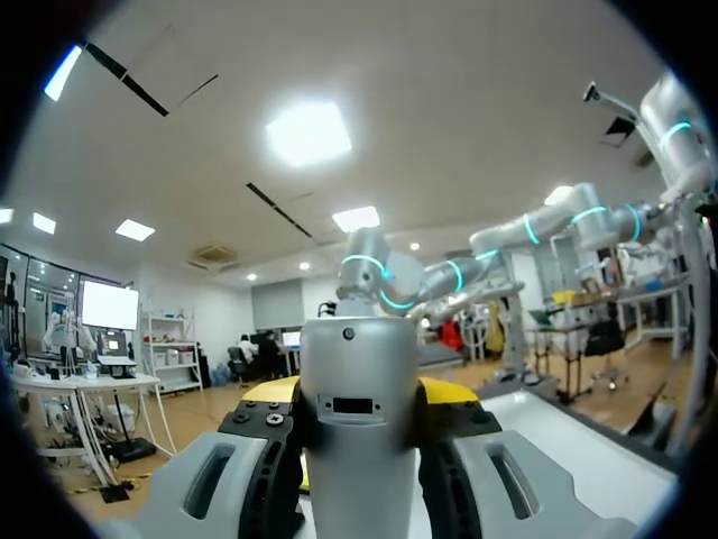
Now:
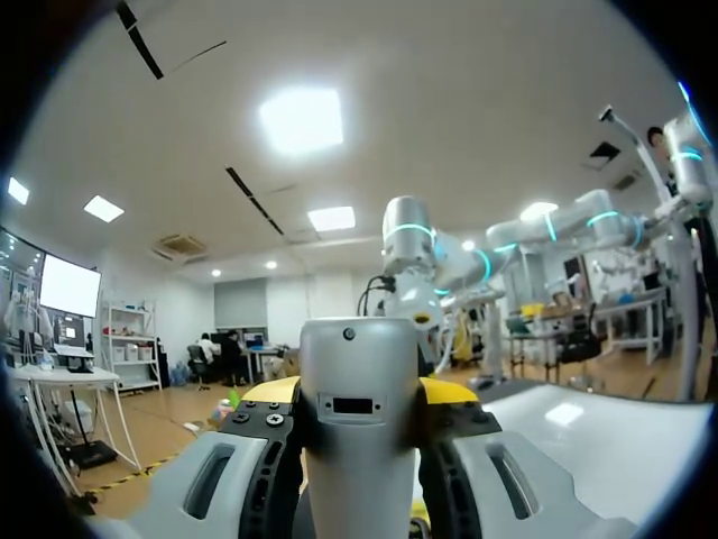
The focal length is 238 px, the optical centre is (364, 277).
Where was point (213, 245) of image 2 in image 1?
[244, 252]
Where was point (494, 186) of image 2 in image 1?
[512, 173]
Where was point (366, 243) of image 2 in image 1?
[393, 239]
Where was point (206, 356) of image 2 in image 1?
[246, 356]
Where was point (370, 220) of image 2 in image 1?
[394, 217]
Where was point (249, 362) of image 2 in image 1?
[288, 360]
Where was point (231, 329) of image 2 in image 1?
[269, 329]
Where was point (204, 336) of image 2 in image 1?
[244, 337]
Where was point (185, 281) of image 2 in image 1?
[222, 287]
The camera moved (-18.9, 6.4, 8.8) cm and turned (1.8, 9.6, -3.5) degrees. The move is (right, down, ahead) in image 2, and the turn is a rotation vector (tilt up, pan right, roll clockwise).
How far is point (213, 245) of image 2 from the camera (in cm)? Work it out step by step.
Same point in image 1: (244, 252)
Lens distortion: too large to triangulate
Depth ≈ 348.3 cm
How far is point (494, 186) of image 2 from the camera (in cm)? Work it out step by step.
Same point in image 1: (512, 173)
Lens distortion: too large to triangulate
Depth ≈ 275.8 cm
